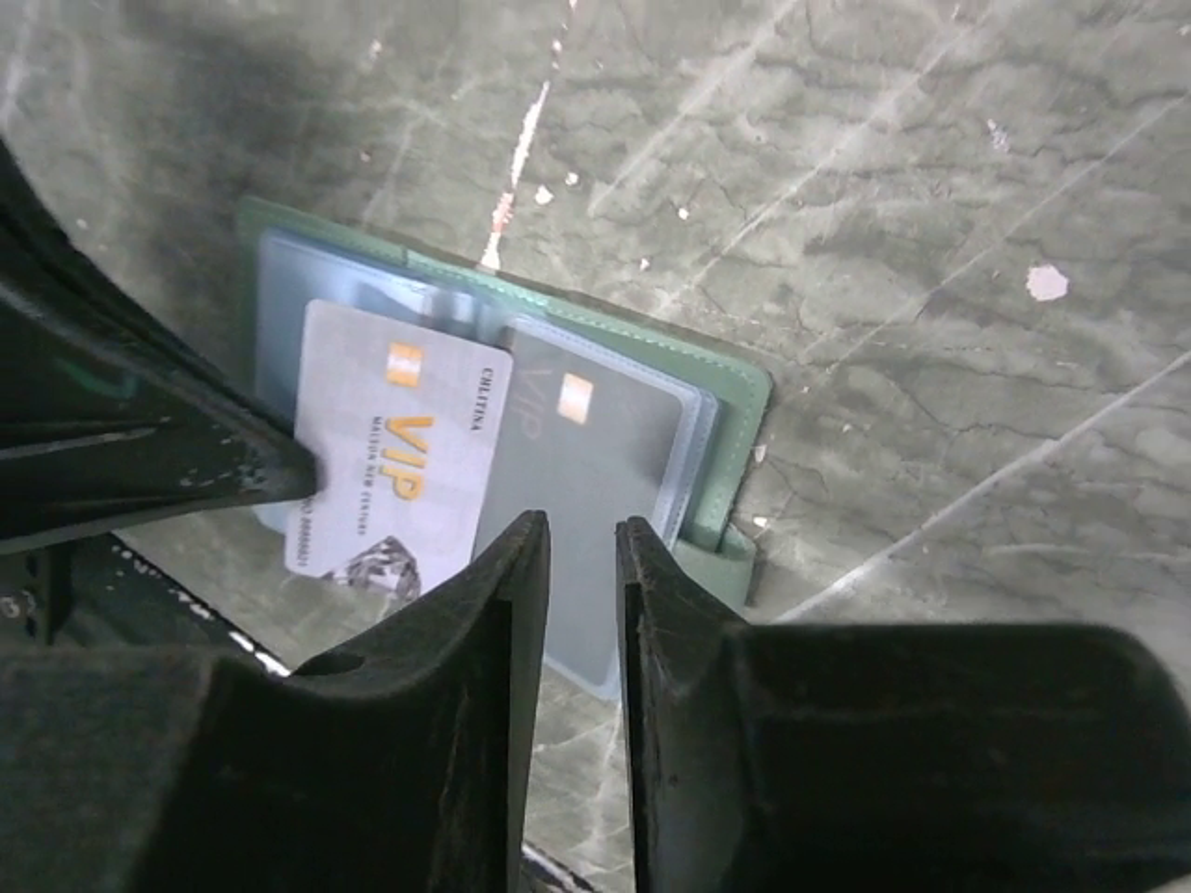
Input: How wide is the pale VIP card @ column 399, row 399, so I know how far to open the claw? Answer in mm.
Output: around 51 mm
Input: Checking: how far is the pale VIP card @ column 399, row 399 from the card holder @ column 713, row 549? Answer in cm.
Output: around 9.0 cm
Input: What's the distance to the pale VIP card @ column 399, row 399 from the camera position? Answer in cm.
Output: around 19.2 cm
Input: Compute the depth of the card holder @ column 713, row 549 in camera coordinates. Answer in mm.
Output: around 182 mm
